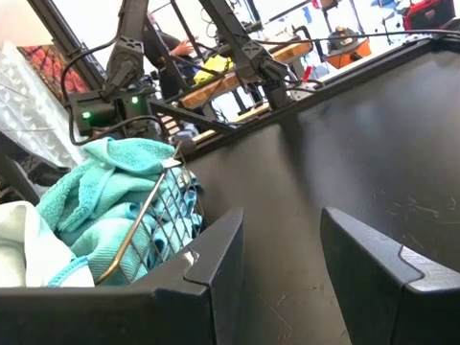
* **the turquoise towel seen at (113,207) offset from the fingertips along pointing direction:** 174 millimetres
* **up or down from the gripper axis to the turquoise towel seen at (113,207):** down
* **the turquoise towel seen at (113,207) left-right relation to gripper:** left
